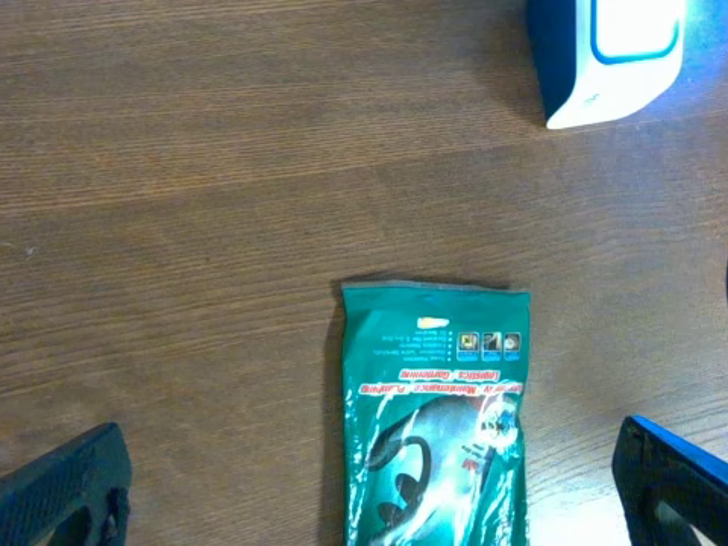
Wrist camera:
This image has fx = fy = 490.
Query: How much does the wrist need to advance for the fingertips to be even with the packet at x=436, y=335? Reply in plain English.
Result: For the fingertips to be even with the packet at x=436, y=335, the arm must advance 0.215 m.
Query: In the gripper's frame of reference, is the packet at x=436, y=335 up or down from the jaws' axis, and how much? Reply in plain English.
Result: The TCP, moving up or down in the end effector's frame to center on the packet at x=436, y=335, needs to go 0.116 m down.
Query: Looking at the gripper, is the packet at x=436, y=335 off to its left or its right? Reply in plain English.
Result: Relative to the end effector, the packet at x=436, y=335 falls on the right.
